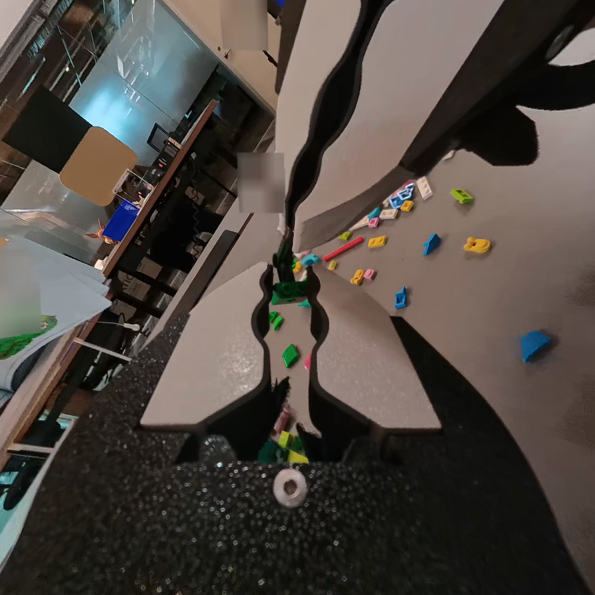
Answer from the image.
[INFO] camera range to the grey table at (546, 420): 0.134 meters
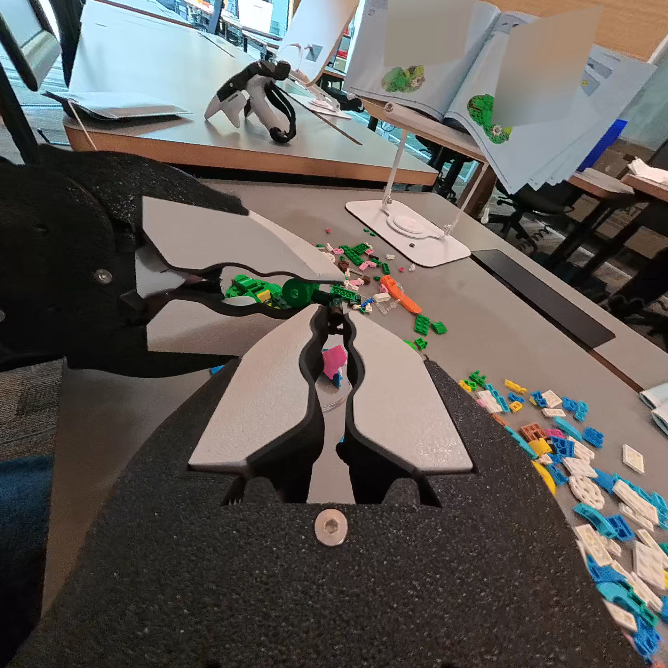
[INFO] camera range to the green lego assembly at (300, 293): 0.147 meters
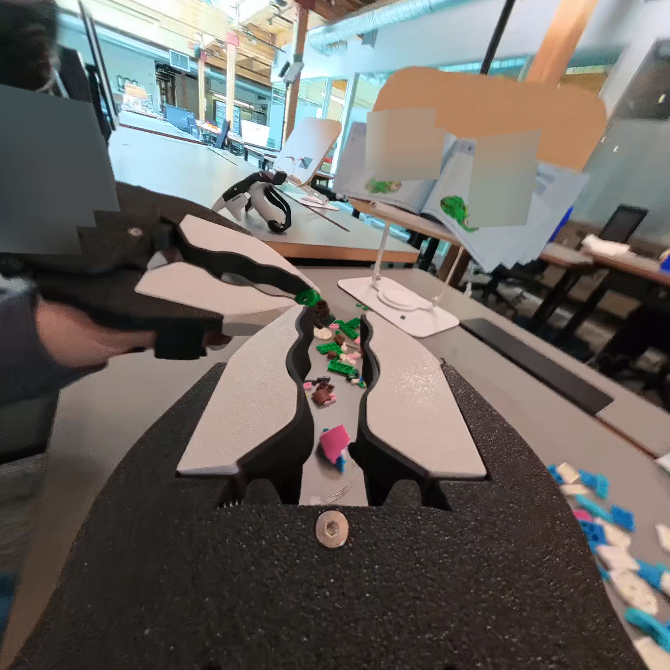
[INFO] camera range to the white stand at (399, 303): 0.554 meters
